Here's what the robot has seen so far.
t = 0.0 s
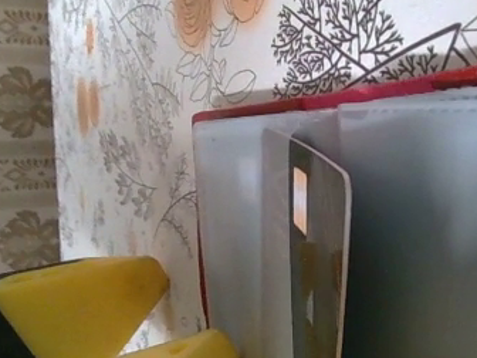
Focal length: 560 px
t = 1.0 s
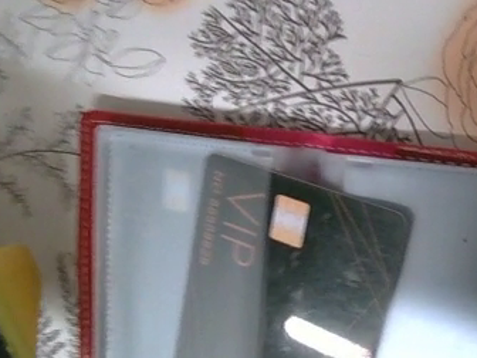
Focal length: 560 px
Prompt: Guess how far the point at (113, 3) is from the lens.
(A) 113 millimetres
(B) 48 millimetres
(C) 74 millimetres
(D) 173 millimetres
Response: D

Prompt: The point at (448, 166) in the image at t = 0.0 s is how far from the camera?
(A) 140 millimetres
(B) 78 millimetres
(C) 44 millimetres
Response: B

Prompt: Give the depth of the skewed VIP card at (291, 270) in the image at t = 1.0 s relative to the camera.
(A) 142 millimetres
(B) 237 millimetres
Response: A

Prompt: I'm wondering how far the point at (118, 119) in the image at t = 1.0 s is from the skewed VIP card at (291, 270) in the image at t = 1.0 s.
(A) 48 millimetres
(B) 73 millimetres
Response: B

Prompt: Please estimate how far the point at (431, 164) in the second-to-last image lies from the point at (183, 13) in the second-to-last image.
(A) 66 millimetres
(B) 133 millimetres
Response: B

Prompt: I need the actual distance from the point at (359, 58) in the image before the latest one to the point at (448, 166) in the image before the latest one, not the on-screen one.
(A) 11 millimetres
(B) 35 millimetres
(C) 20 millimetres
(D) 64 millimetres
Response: B

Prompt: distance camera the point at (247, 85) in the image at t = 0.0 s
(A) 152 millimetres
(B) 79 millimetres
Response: A

